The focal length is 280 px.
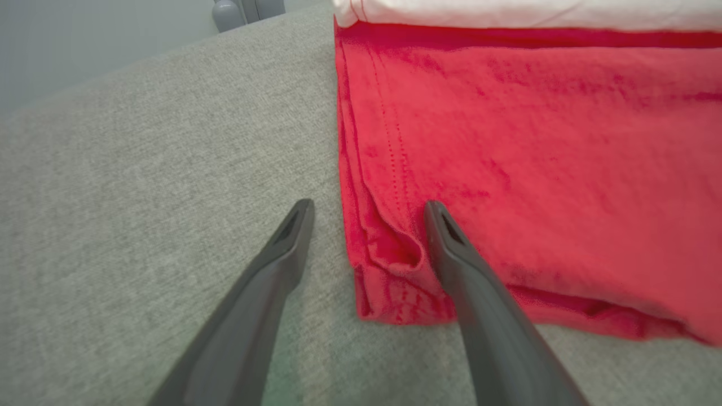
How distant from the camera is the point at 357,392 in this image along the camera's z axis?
0.085 metres

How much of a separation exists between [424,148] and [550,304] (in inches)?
2.92

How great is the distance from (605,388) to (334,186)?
0.120 metres

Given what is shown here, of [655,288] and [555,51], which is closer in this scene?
[655,288]

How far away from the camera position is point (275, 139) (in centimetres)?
13.4

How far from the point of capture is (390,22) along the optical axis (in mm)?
145

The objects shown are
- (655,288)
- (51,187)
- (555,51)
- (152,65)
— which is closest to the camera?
(655,288)

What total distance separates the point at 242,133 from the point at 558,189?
14.4 centimetres

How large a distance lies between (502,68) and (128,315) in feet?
0.632

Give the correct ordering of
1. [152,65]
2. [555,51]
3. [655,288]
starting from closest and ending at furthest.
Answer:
[655,288]
[555,51]
[152,65]

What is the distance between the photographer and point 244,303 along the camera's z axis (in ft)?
0.225

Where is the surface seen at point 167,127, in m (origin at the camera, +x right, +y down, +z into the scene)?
(-0.097, -0.034, 0.137)

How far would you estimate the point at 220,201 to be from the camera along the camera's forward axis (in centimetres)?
11.6

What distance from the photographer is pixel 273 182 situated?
0.121 metres

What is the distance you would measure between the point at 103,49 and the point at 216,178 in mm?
384

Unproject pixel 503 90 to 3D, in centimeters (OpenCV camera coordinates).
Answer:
(7.1, -5.1, 13.4)

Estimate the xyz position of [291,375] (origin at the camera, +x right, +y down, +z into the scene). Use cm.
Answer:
(-2.2, 5.9, 8.7)

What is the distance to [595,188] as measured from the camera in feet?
0.361

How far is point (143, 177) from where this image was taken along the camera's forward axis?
0.400ft

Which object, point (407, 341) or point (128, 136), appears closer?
point (407, 341)

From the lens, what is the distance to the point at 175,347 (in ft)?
0.292
